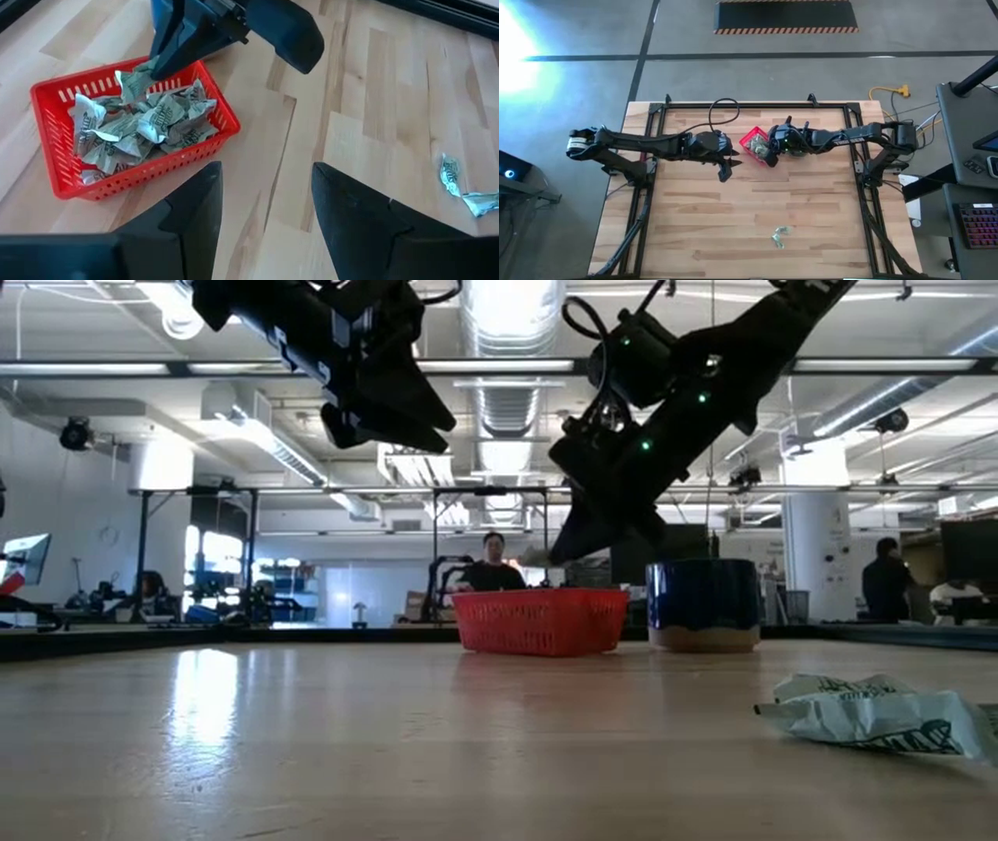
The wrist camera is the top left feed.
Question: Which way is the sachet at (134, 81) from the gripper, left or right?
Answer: left

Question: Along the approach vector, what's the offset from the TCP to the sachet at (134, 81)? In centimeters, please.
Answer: 12.1

